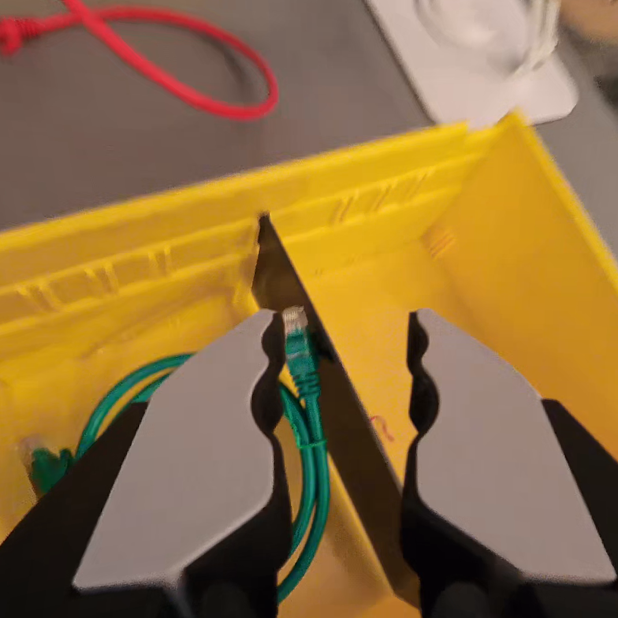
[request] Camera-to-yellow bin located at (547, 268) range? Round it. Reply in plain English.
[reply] Depth: 25 centimeters.
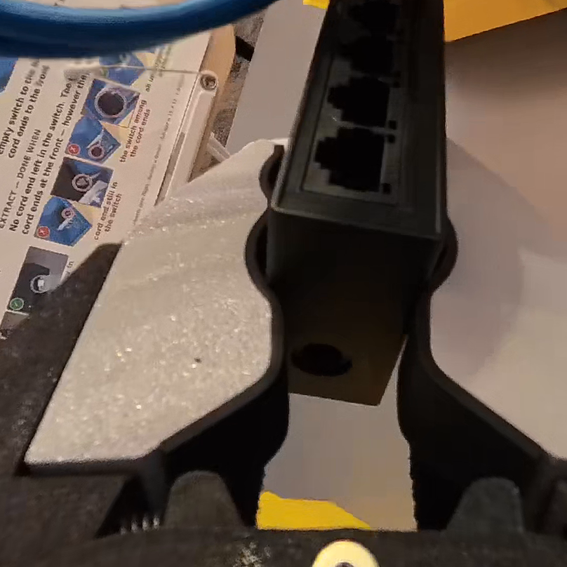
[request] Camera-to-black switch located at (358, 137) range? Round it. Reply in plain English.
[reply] Depth: 8 centimeters.
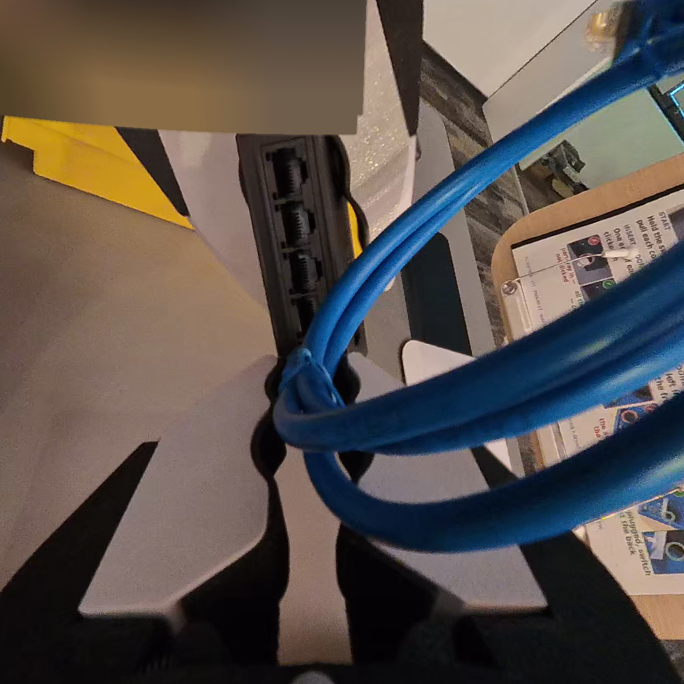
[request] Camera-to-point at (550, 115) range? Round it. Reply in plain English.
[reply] Depth: 12 centimeters.
